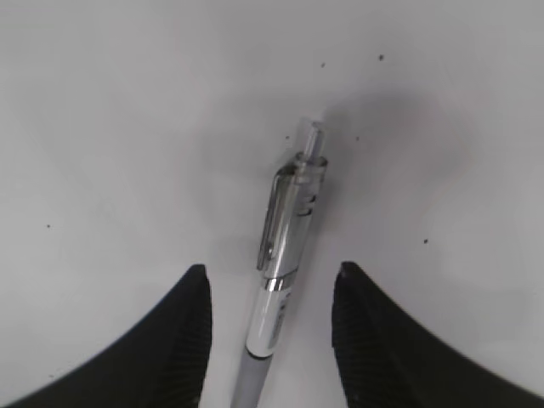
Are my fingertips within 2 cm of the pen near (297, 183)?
Nope.
